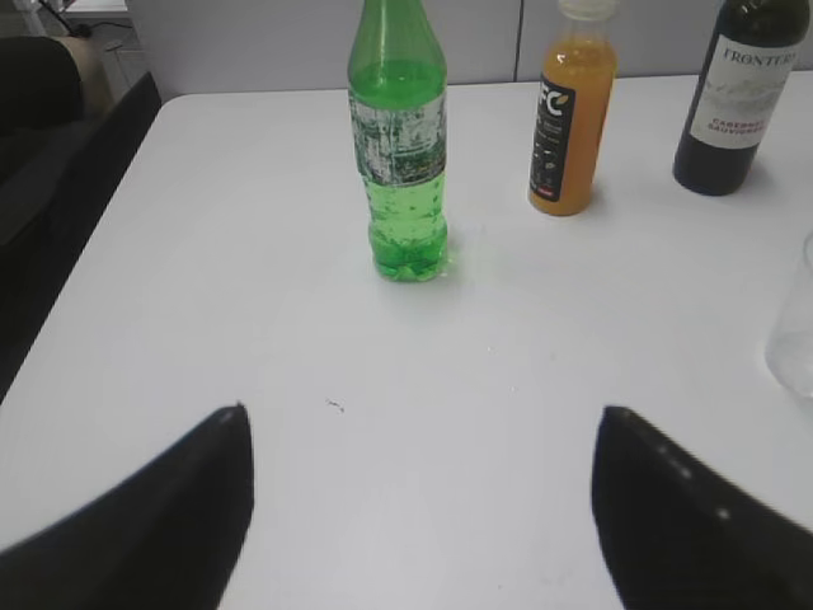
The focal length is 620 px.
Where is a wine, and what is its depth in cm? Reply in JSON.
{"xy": [743, 95], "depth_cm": 44.1}
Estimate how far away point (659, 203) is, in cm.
51.3
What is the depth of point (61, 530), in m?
0.08
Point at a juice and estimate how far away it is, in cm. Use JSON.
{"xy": [571, 107], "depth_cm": 42.8}
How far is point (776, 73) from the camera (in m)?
0.43
